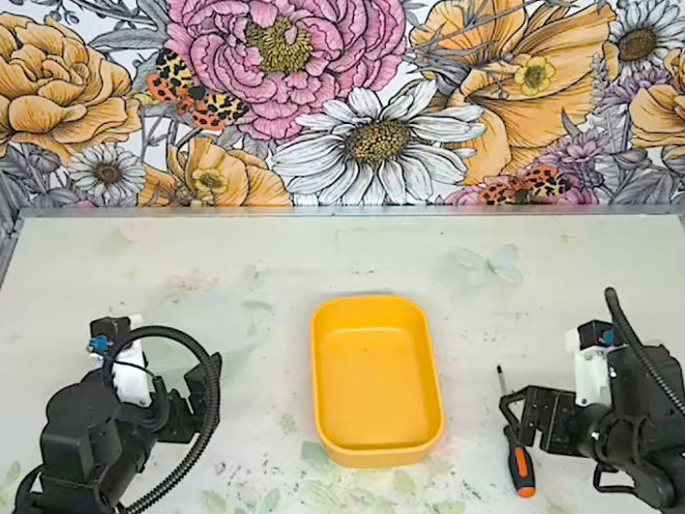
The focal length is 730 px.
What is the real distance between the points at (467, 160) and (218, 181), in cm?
41.6
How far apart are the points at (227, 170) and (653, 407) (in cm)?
78.4
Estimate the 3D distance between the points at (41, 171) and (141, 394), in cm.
66.5
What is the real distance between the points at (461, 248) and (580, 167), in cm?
24.7
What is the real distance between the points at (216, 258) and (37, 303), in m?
0.28
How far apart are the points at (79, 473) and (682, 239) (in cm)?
102.6
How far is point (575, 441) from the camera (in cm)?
77.3
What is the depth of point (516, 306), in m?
1.13
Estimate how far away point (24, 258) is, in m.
1.19
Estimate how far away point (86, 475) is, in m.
0.61
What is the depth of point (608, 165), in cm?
121.8
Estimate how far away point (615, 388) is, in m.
0.70
